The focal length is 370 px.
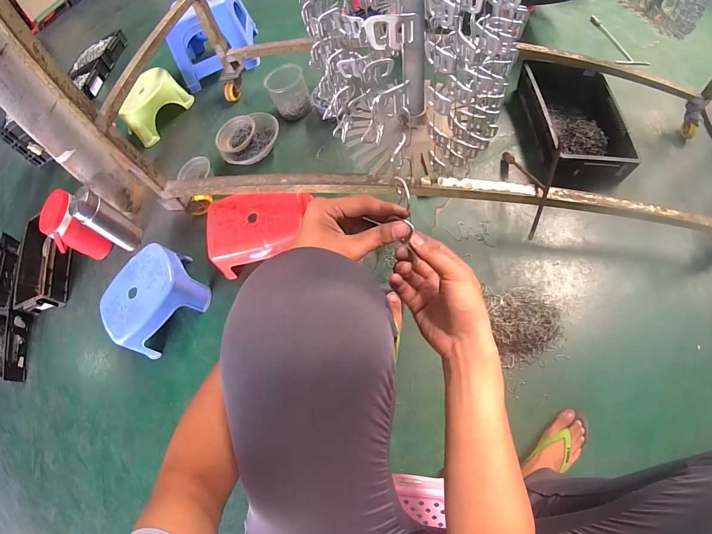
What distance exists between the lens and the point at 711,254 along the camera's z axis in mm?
668

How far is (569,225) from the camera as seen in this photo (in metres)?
0.763

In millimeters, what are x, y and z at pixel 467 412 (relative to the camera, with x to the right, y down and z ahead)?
(109, 145, 333)

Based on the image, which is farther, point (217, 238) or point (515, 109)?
point (515, 109)

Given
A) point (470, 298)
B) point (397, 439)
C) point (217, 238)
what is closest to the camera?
point (470, 298)

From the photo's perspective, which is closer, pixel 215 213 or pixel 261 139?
pixel 215 213

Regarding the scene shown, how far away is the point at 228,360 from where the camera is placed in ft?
0.716

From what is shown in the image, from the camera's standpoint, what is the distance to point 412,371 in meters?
0.690

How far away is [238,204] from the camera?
778mm

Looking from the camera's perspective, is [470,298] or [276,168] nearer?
[470,298]

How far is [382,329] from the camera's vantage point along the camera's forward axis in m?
0.218

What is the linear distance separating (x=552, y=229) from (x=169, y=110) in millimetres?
1194

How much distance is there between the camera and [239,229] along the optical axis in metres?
0.757

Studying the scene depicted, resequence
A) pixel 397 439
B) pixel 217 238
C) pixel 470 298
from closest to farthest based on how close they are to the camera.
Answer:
pixel 470 298, pixel 397 439, pixel 217 238

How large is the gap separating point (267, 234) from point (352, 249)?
43.5 centimetres

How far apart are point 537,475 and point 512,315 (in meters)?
0.322

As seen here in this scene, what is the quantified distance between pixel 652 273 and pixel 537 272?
1.127 feet

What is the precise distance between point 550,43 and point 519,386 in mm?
1086

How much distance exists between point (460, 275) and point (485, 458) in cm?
18.8

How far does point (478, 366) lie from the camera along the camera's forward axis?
1.113 feet

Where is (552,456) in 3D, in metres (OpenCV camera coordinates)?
(0.359, 0.356, 0.545)

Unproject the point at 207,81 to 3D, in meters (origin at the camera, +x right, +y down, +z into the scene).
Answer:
(-0.519, -0.626, 1.057)

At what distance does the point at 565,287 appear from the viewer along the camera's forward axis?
27.99 inches
